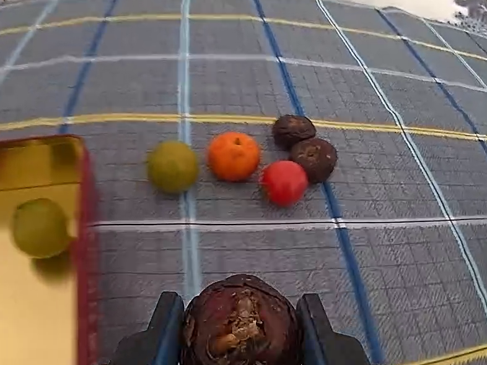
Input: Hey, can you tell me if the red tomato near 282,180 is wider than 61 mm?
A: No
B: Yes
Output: A
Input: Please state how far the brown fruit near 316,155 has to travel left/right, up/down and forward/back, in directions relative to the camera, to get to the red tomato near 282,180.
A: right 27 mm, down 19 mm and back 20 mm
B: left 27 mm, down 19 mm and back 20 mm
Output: B
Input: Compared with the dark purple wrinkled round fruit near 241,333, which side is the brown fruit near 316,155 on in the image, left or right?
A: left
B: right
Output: B
